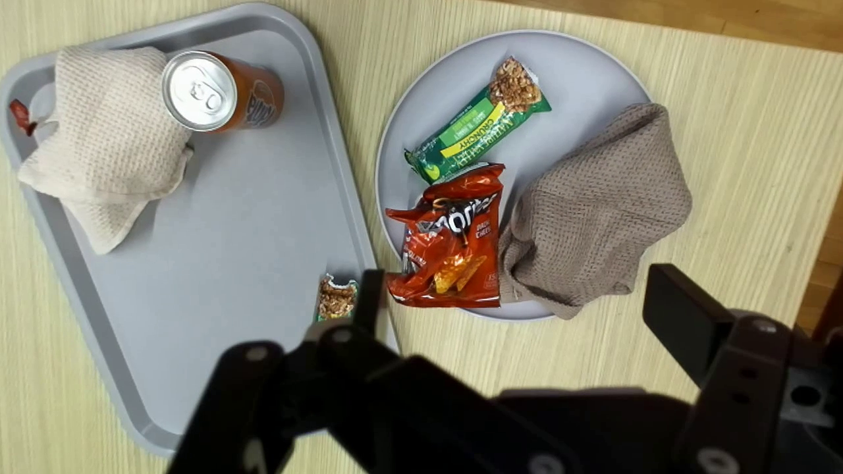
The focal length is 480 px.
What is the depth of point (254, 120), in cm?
38.6
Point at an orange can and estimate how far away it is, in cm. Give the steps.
Position in the image: (224, 94)
Opposite edges: (223, 55), (223, 130)
Size in the image = 130 − 55 = 75 px
True size ≈ 5.1 cm
Distance from the camera = focal length × true size ÷ size in the image = 480 × 5.1 ÷ 75 = 32.6 cm
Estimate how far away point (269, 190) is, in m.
0.455
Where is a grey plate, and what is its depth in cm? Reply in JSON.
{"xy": [589, 86], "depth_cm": 42.5}
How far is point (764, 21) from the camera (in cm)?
106.9
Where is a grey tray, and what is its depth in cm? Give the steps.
Position in the image: (203, 287)
Opposite edges: (60, 278), (347, 156)
Size in the image = √((347 − 60)² + (278 − 156)²) = 312 px
True size ≈ 30.6 cm
Distance from the camera = focal length × true size ÷ size in the image = 480 × 30.6 ÷ 312 = 47.1 cm
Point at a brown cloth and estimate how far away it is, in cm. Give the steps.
Position in the image: (607, 203)
Opposite edges: (504, 302), (676, 157)
Size in the image = √((676 − 504)² + (302 − 157)²) = 225 px
True size ≈ 19.7 cm
Distance from the camera = focal length × true size ÷ size in the image = 480 × 19.7 ÷ 225 = 42.0 cm
